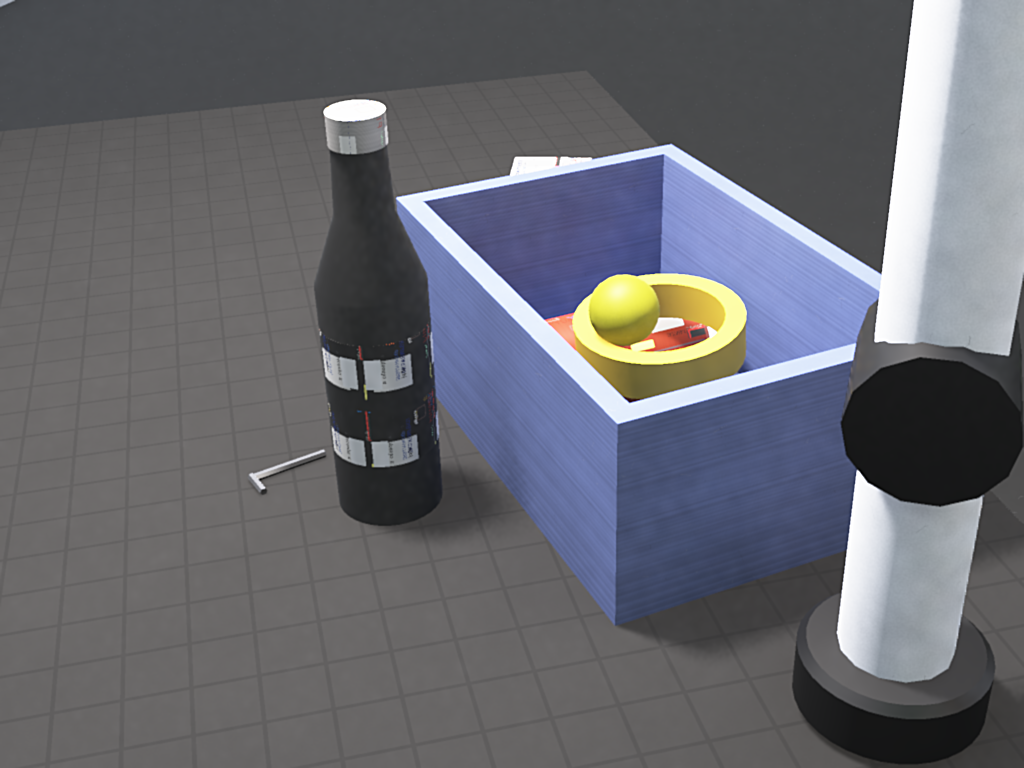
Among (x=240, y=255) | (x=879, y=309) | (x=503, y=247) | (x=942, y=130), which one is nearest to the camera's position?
(x=942, y=130)

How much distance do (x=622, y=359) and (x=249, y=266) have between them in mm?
422

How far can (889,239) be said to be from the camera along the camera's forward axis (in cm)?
49.6

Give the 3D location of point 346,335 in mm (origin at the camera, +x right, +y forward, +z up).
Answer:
(-85, 684, 25)

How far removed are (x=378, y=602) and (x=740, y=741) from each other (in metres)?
0.200

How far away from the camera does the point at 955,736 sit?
1.879 ft

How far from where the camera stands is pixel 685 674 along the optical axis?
63.3 centimetres

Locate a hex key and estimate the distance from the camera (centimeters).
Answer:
(282, 468), 79.0 centimeters

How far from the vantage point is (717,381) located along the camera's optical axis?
2.078 ft

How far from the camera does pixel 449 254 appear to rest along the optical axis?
0.770 m

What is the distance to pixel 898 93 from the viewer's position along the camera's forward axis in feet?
11.351

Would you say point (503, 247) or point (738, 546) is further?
point (503, 247)

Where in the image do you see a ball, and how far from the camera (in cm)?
[624,310], 72.3 cm

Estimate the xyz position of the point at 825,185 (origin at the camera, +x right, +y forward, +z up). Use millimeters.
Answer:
(695, 2940, 440)

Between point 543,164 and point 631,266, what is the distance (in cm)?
24.2

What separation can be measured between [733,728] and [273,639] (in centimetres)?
23.0

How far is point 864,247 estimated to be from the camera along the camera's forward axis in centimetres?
265.8

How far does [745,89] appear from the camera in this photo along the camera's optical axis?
11.567 feet

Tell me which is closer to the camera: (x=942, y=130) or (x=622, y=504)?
(x=942, y=130)
